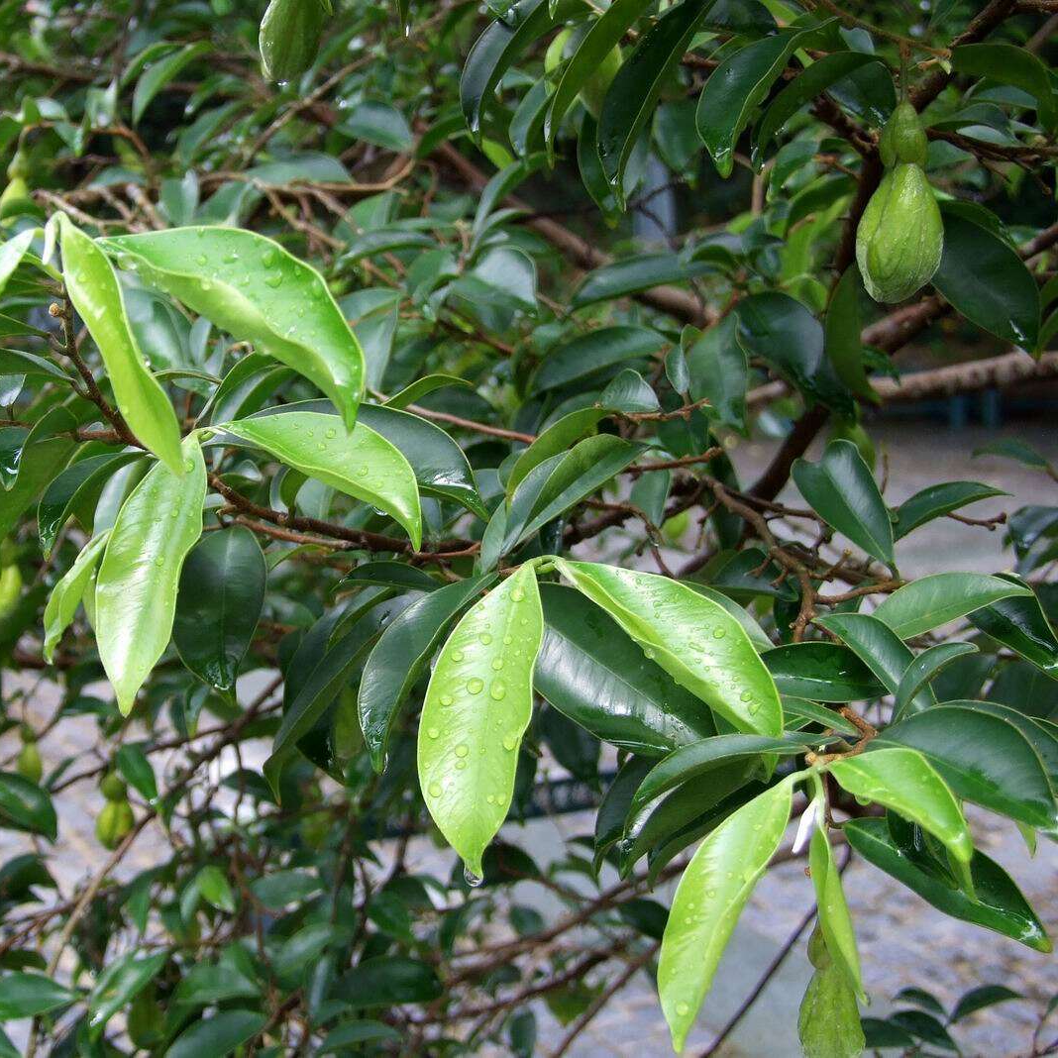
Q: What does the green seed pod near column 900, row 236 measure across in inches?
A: 0.9 in
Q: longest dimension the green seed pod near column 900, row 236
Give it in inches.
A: 1.6 in
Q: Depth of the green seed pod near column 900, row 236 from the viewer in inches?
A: 19.6 in
